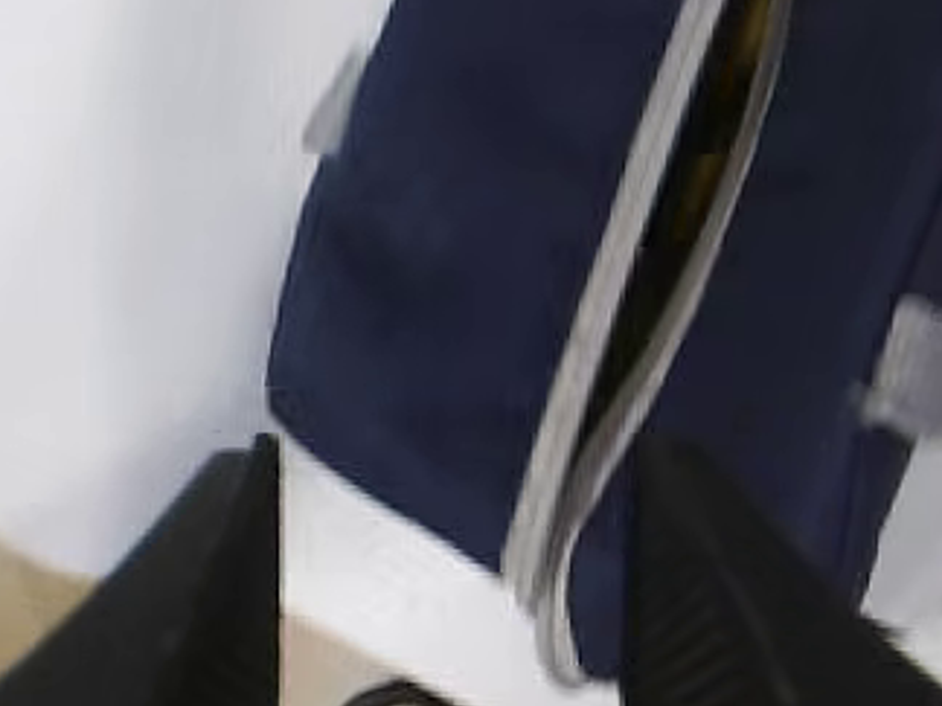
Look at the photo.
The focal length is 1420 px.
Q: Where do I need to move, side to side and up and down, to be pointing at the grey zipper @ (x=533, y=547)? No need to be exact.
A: Slide 2 centimeters to the right and 9 centimeters down.
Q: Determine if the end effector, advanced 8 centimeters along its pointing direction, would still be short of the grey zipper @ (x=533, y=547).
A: yes
